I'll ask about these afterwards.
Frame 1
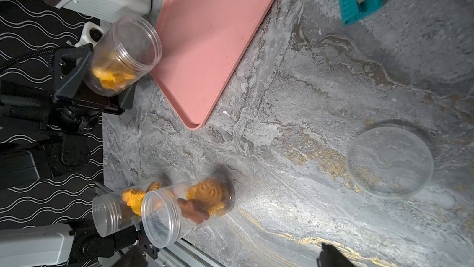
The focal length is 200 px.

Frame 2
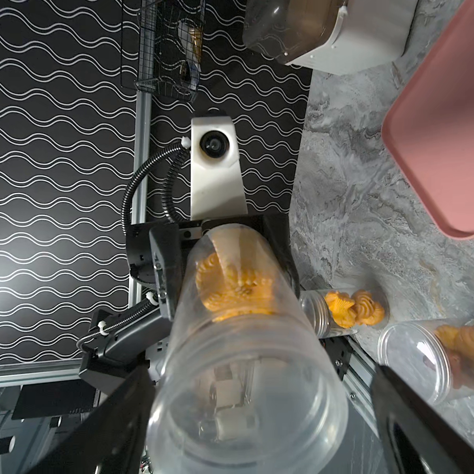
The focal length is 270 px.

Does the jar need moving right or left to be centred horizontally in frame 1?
right
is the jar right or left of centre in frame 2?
right
